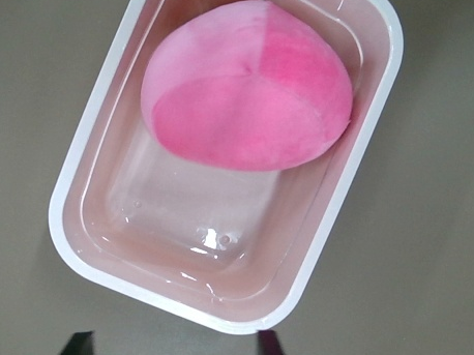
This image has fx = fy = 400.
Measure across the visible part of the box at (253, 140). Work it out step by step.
Physical span ≈ 22.8 cm
Endpoints: (98, 76), (351, 181)
Span in the image = √((351 - 98)² + (181 - 76)²) = 274 px
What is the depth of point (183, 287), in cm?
39.8
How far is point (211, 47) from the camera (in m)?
0.329
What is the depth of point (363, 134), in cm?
33.0
